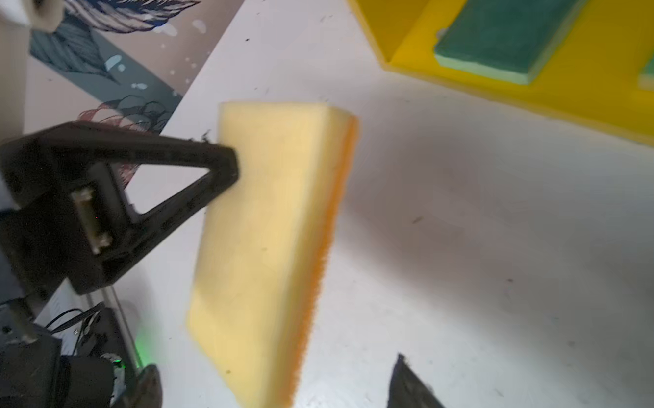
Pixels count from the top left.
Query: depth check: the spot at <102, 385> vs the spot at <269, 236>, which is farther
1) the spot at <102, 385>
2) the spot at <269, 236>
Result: 1) the spot at <102, 385>
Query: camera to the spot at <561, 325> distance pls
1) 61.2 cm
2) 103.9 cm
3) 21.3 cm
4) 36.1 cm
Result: 3) 21.3 cm
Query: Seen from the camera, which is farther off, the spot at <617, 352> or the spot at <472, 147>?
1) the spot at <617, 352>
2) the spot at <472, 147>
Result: 2) the spot at <472, 147>
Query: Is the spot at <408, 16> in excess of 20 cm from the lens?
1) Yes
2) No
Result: 1) Yes
